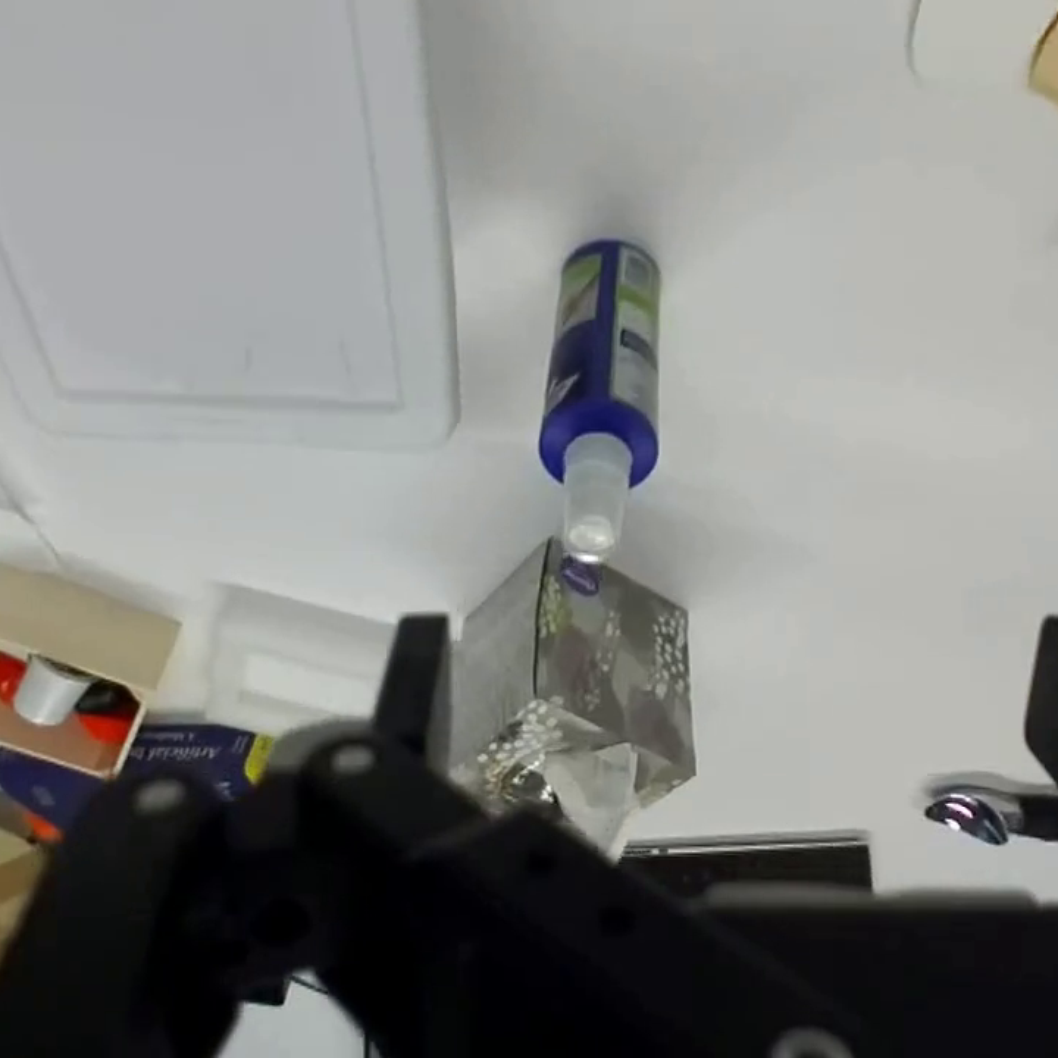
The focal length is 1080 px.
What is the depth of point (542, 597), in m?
0.624
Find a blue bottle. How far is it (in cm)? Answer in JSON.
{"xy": [603, 372], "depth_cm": 44.9}
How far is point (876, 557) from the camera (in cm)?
66.8
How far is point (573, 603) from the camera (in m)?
0.641
